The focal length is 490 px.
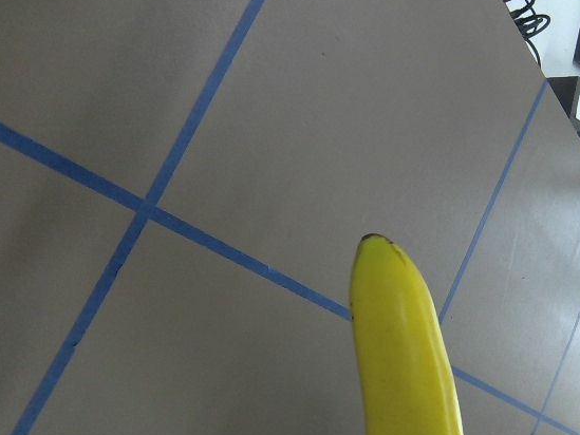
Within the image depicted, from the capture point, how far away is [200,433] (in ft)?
1.335

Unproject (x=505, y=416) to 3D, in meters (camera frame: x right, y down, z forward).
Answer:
(0.332, 0.307, 0.743)

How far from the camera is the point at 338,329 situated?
486 mm

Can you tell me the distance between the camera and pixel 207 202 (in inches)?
14.77

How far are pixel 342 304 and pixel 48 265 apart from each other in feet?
0.894

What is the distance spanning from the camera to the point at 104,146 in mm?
323

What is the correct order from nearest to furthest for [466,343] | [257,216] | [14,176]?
1. [14,176]
2. [257,216]
3. [466,343]

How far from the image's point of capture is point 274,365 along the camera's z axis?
1.455 feet

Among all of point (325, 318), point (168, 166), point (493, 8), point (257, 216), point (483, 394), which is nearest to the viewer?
point (168, 166)

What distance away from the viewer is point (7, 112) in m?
0.288

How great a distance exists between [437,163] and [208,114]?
0.281 meters

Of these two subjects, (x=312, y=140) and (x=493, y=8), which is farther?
(x=493, y=8)

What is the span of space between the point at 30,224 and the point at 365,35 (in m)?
0.313

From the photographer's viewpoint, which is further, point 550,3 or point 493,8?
point 550,3

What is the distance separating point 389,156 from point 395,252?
29.0cm

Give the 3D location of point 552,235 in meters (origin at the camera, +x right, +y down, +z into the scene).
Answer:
(0.396, 0.028, 0.731)

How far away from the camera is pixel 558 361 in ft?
2.712

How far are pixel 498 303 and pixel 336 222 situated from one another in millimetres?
339

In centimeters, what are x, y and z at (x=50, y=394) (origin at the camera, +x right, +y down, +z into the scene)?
(-16.0, 11.8, 32.9)

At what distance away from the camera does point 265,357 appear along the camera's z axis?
43.6 cm

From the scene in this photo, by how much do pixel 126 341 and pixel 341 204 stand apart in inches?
8.71

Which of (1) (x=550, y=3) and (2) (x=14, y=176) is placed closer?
(2) (x=14, y=176)

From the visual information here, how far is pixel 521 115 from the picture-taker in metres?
0.621
